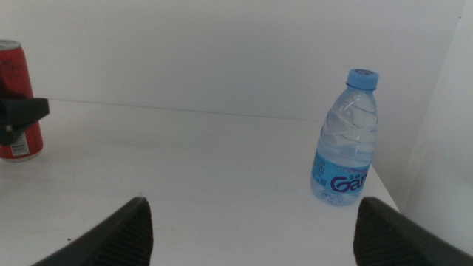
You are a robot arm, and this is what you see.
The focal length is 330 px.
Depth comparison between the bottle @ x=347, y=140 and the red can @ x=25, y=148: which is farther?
It would be the red can.
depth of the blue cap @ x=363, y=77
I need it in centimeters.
34.1 centimeters or so.
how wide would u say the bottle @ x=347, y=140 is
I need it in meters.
Looks like 0.061 meters.
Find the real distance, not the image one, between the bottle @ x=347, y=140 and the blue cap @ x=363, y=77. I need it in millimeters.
71 millimeters or so.
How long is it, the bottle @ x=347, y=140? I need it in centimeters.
16.3 centimeters, roughly.
